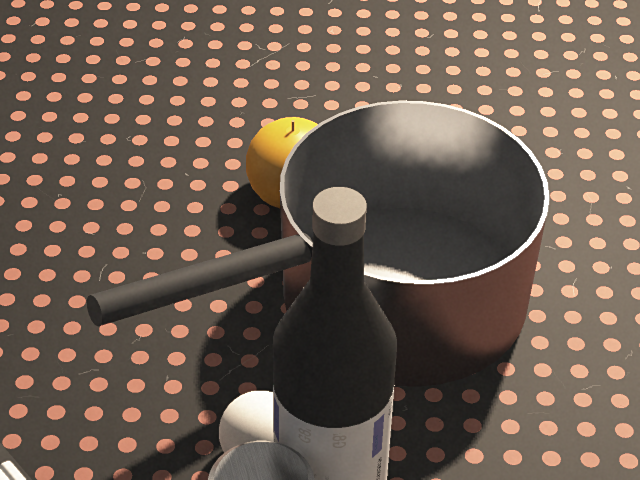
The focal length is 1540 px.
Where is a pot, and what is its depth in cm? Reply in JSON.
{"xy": [418, 227], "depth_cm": 127.6}
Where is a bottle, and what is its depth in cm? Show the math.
Location: (336, 354)
Edge pixels: (274, 333), (394, 333)
Span in pixels = 394 - 274 = 120 px
Actual span ≈ 7.3 cm
Depth = focal length * actual span / span in pixels = 1540 * 7.3 / 120 = 93.7 cm
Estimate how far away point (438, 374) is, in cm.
115.2
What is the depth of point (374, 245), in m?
1.260
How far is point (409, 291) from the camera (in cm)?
108.3
